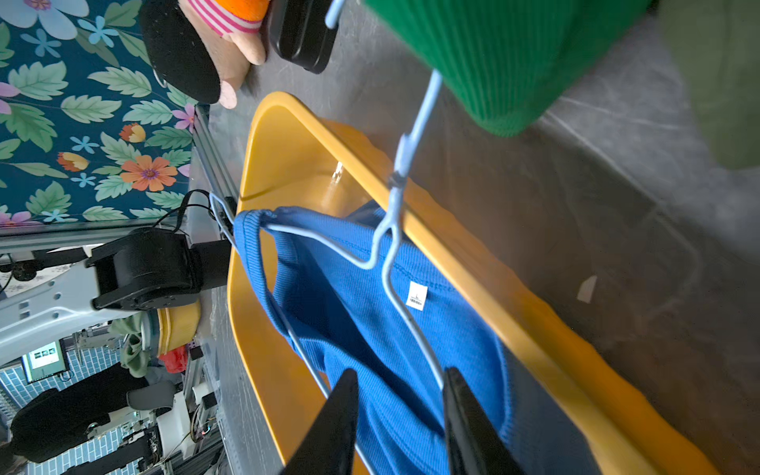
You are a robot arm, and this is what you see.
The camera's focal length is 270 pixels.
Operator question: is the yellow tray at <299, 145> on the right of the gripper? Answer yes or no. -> no
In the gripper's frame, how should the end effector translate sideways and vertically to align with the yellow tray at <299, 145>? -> left: 77 millimetres; up: 50 millimetres
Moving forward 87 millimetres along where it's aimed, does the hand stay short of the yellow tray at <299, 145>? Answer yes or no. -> yes
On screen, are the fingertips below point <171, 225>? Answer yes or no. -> yes
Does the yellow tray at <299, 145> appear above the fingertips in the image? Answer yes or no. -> yes
